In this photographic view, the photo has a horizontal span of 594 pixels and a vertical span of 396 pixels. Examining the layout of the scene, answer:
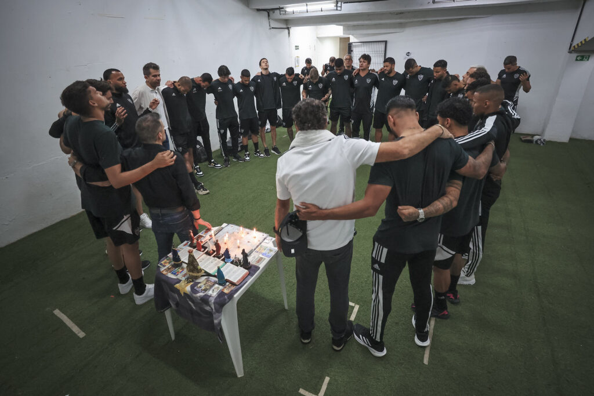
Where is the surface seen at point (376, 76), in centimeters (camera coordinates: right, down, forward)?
(163, -250, 587)

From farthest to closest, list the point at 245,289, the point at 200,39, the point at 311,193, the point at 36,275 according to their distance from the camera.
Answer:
the point at 200,39
the point at 36,275
the point at 245,289
the point at 311,193

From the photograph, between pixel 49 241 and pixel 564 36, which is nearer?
pixel 49 241

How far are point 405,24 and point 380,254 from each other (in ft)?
32.6

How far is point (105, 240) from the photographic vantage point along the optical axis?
12.2 ft

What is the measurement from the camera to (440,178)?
1.59 metres

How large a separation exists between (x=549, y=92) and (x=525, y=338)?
7588 mm

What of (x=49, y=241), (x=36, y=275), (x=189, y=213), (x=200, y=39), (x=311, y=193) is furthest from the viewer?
(x=200, y=39)

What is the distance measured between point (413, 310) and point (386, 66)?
488cm

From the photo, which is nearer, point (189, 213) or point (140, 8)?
point (189, 213)

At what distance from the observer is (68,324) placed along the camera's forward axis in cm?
257

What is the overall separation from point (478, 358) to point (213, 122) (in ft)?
21.3

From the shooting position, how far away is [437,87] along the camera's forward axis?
530 centimetres

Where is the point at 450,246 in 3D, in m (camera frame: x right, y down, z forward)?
(1.15, 0.37, 2.14)

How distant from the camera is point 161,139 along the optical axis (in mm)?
2049

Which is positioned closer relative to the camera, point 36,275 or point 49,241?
point 36,275

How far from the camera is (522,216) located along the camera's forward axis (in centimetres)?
392

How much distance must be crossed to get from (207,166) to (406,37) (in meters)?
7.82

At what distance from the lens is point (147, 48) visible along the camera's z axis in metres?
5.03

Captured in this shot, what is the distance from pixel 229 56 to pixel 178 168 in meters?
5.89

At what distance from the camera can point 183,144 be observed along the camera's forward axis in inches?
195

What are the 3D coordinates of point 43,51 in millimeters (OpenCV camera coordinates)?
(-3296, -1910, 3709)

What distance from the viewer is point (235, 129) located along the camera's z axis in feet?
19.8
